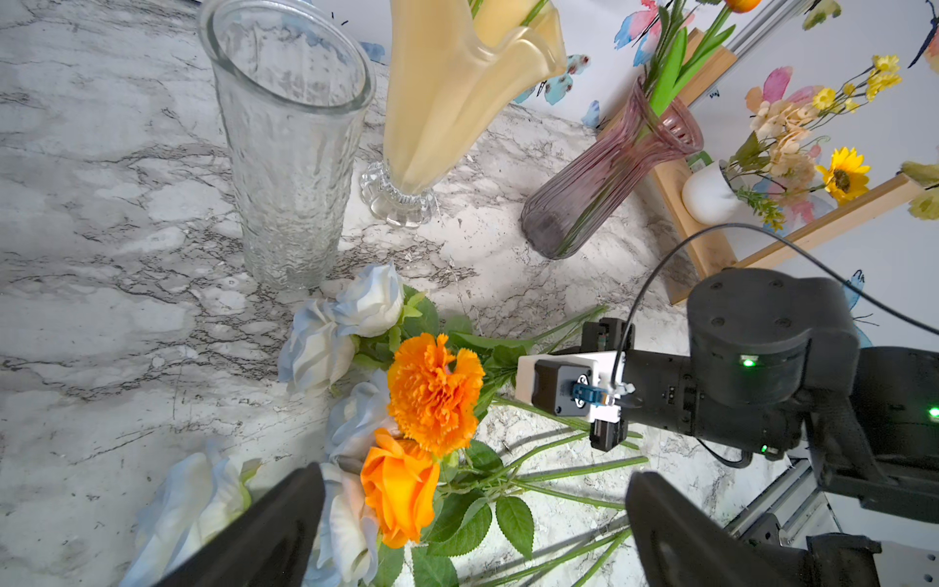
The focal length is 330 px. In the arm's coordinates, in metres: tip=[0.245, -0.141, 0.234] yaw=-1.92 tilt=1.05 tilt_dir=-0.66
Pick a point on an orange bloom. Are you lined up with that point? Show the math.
Orange bloom: pixel (435, 396)
Where the gripper would land if lowered straight down: (379, 490)
Offset right in the image ≈ 0.017 m
Offset up in the image ≈ 0.043 m
Image right, in the arm's axes = (cos(yaw), sin(yaw)) = (cos(-1.92), sin(-1.92)) = (-0.342, -0.940)
Image up, in the arm's axes = (-sin(yaw), cos(yaw)) = (0.940, -0.342)
Move = offset right × image right + offset up × image up = 0.017 × (-0.342, -0.940) + 0.043 × (0.940, -0.342) = (0.035, -0.031) m
New position = tip + move = (0.245, -0.141) + (0.035, -0.031) = (0.280, -0.172) m
Length of the move = √(0.035² + (-0.031)²) = 0.047 m
Lined up (within 0.02 m)? 0.047 ≥ 0.02, so no
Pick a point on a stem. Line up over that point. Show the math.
Stem: pixel (526, 485)
Where the gripper would land if lowered straight down: (379, 490)
Offset right in the image ≈ 0.171 m
Offset up in the image ≈ 0.004 m
Image right, in the arm's axes = (cos(yaw), sin(yaw)) = (cos(-1.92), sin(-1.92)) = (-0.342, -0.940)
Image up, in the arm's axes = (-sin(yaw), cos(yaw)) = (0.940, -0.342)
Move = offset right × image right + offset up × image up = 0.171 × (-0.342, -0.940) + 0.004 × (0.940, -0.342) = (-0.055, -0.162) m
New position = tip + move = (0.245, -0.141) + (-0.055, -0.162) = (0.190, -0.303) m
Length of the move = √((-0.055)² + (-0.162)²) = 0.171 m
Lined up to begin with (within 0.02 m)? 0.171 ≥ 0.02, so no
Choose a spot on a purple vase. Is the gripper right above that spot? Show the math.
Purple vase: pixel (578, 198)
Where the gripper would land if lowered straight down: (379, 490)
Offset right in the image ≈ 0.197 m
Offset up in the image ≈ 0.285 m
Image right, in the arm's axes = (cos(yaw), sin(yaw)) = (cos(-1.92), sin(-1.92)) = (-0.342, -0.940)
Image up, in the arm's axes = (-sin(yaw), cos(yaw)) = (0.940, -0.342)
Move = offset right × image right + offset up × image up = 0.197 × (-0.342, -0.940) + 0.285 × (0.940, -0.342) = (0.201, -0.283) m
New position = tip + move = (0.245, -0.141) + (0.201, -0.283) = (0.446, -0.424) m
Length of the move = √(0.201² + (-0.283)²) = 0.347 m
Lined up (within 0.02 m)? 0.347 ≥ 0.02, so no
